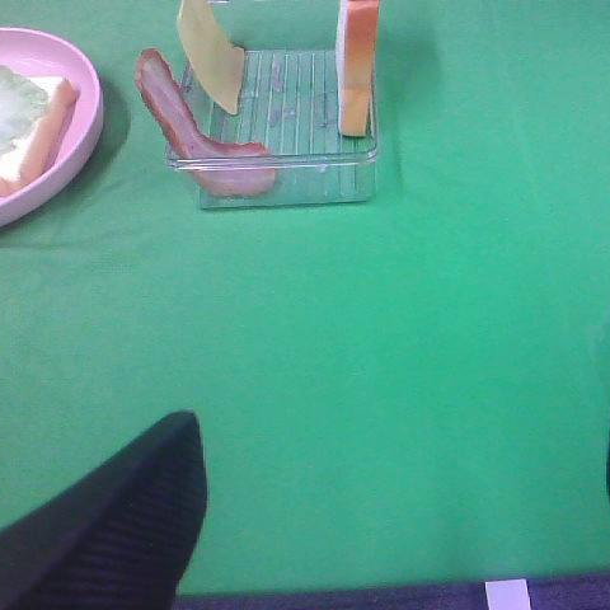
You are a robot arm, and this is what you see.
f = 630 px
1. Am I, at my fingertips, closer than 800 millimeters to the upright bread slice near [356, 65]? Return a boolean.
true
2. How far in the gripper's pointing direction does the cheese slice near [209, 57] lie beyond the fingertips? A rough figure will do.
398 millimeters
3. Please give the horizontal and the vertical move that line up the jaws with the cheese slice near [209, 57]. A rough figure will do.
left 129 millimeters, up 58 millimeters
